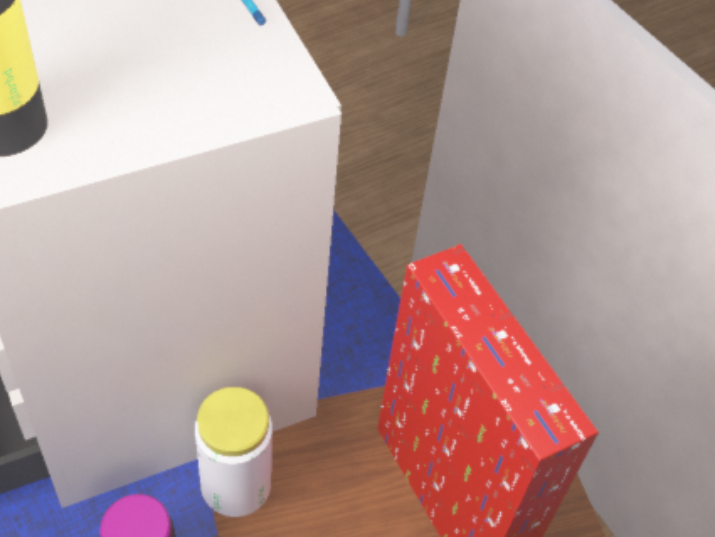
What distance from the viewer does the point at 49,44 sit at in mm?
756

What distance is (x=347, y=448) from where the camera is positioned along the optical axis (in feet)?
3.516

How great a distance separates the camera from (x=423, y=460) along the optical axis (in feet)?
3.249

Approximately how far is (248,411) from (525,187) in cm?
74.3

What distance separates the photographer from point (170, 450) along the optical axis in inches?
39.89

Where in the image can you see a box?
(478,420)

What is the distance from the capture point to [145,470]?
3.357ft

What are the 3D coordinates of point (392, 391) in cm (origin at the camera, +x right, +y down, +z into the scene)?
(3.4, 11.8, 100.1)

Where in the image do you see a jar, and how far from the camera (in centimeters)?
(234, 450), 90.7 centimeters

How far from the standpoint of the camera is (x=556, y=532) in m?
1.036

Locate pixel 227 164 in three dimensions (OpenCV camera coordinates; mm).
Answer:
(-92, -74, 722)

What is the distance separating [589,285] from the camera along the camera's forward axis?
1.494 m

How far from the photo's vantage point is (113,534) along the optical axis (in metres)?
0.892

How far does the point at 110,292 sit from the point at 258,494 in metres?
0.307
